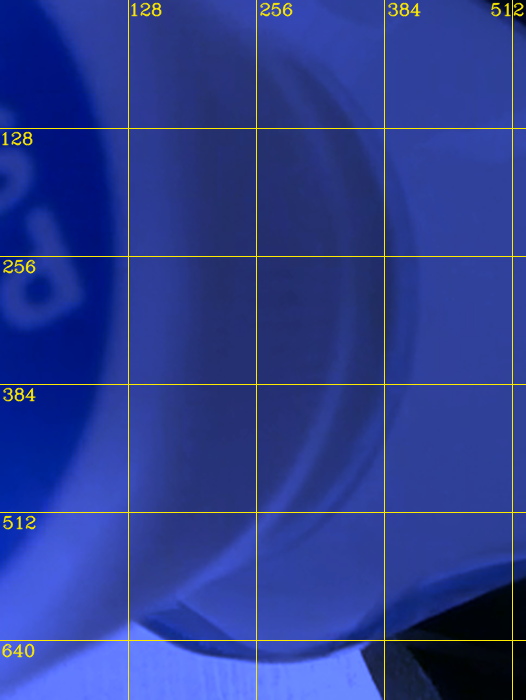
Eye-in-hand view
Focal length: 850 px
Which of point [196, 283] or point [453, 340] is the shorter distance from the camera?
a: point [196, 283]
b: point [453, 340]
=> a
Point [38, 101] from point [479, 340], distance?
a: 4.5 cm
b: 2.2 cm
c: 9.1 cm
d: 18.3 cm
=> a
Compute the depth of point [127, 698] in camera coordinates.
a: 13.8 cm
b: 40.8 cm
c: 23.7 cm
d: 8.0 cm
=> c
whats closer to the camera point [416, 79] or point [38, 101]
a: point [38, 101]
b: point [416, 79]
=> a
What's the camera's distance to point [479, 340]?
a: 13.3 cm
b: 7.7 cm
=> b
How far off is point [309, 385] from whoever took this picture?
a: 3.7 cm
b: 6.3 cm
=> b
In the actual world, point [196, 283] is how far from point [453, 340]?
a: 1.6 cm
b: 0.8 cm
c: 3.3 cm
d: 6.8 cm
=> c
